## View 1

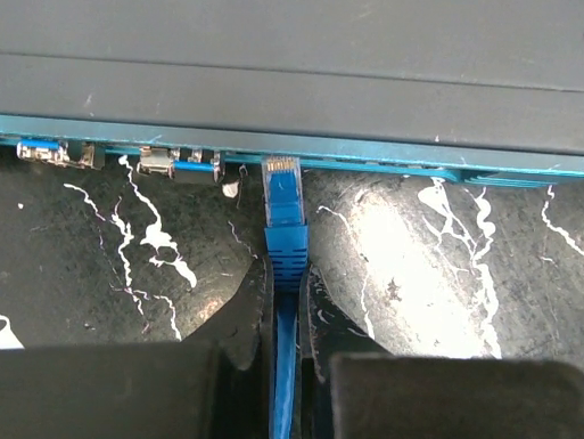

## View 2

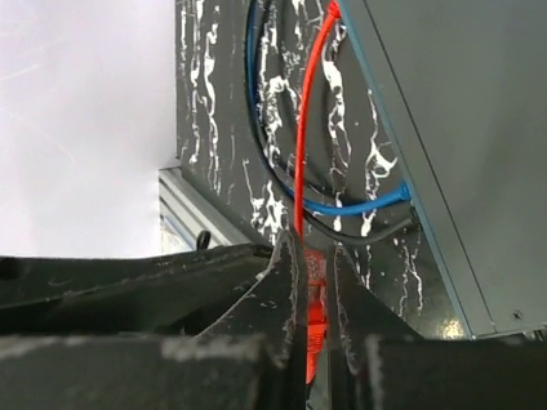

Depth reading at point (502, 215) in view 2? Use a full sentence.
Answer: In camera coordinates, point (502, 215) in view 2 has a depth of 20.6 centimeters.
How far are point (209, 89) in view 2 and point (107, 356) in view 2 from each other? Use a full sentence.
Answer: In the real scene, point (209, 89) in view 2 and point (107, 356) in view 2 are separated by 53.9 centimeters, point to point.
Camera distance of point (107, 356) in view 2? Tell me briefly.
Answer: Point (107, 356) in view 2 sits 3.5 centimeters from the camera.
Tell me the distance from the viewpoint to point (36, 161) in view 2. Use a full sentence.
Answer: Looking through the camera, point (36, 161) in view 2 is about 65.9 centimeters away.
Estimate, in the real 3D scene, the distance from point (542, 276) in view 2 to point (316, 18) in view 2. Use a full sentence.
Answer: The segment joining point (542, 276) in view 2 and point (316, 18) in view 2 has a length of 25.1 centimeters.
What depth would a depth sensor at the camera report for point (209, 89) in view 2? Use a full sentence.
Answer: Point (209, 89) in view 2 lies at roughly 55.3 centimeters from the camera.
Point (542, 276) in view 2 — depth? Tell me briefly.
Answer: Point (542, 276) in view 2 is at a depth of 19.4 centimeters.
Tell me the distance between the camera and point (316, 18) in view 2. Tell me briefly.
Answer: Point (316, 18) in view 2 sits 36.6 centimeters from the camera.
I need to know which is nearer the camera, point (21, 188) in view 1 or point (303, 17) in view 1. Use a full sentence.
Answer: Point (21, 188) in view 1 and point (303, 17) in view 1 differ in depth, and the closer of them is point (303, 17) in view 1.
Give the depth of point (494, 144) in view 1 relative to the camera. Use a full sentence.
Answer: The camera sees point (494, 144) in view 1 at a depth of 11.0 centimeters.
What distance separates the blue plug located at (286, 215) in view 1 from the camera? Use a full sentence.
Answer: Relative to the camera, the blue plug located at (286, 215) in view 1 sits at a depth of 13.0 centimeters.
